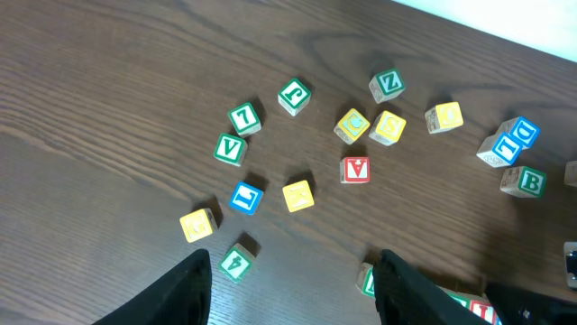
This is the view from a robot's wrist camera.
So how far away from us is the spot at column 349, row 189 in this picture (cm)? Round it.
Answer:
Approximately 37 cm.
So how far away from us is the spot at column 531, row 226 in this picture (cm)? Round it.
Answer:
Approximately 37 cm.
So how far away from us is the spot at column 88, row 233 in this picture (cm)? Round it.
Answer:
Approximately 36 cm.
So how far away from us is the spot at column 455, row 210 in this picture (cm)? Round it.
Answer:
Approximately 37 cm.
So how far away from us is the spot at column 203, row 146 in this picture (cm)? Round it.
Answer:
Approximately 38 cm.
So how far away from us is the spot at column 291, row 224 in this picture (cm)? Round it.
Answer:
Approximately 37 cm.
